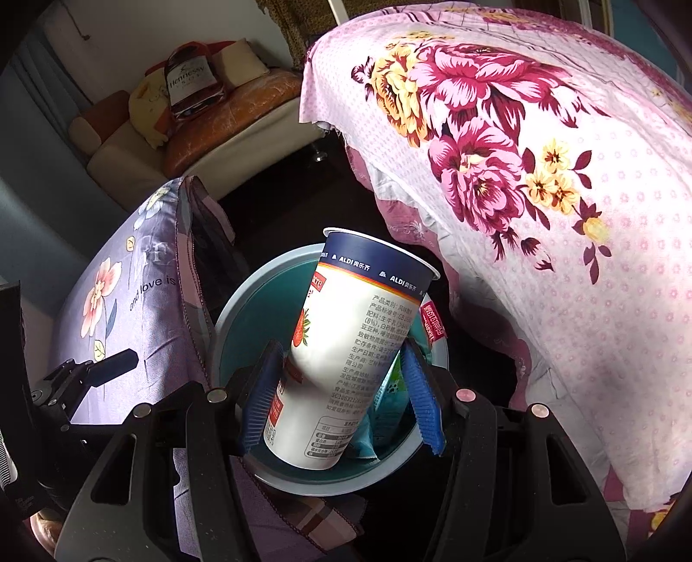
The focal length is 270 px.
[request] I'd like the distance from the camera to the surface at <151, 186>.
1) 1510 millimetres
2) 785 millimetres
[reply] 2) 785 millimetres
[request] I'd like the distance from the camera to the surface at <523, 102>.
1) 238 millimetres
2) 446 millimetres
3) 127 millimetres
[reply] 3) 127 millimetres
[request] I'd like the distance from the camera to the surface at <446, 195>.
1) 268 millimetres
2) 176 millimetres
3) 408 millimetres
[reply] 1) 268 millimetres
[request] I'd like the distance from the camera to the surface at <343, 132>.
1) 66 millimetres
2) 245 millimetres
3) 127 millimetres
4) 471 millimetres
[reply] 4) 471 millimetres
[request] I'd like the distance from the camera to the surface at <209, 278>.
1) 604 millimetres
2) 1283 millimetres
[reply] 1) 604 millimetres
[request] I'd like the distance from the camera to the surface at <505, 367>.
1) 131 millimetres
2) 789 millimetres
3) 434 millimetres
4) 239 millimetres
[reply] 3) 434 millimetres
